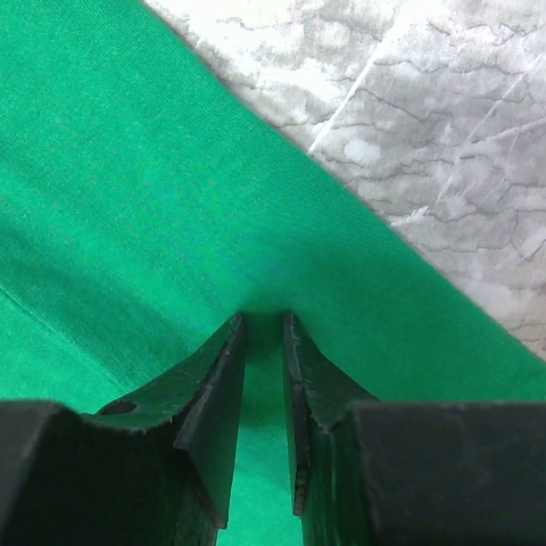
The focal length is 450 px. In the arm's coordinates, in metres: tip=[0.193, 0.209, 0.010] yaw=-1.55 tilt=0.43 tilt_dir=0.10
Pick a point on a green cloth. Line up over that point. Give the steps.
Green cloth: pixel (101, 205)
Going straight down, the gripper lands at: (263, 322)
Gap right in the image ≈ -0.048 m
Gap up in the image ≈ 0.041 m
Image right, in the arm's axes = (cos(yaw), sin(yaw)) = (cos(-1.55), sin(-1.55)) = (0.021, -1.000)
Image up, in the arm's axes = (-sin(yaw), cos(yaw)) = (1.000, 0.021)
Move = gap right · image right + gap up · image up = -0.048 · (0.021, -1.000) + 0.041 · (1.000, 0.021) = (0.040, 0.049) m
Target = tip + move = (0.193, 0.209) + (0.040, 0.049) = (0.233, 0.258) m
Distance to move = √(0.040² + 0.049²) = 0.063 m
Lined up before moving (within 0.02 m)? 0.063 ≥ 0.02, so no
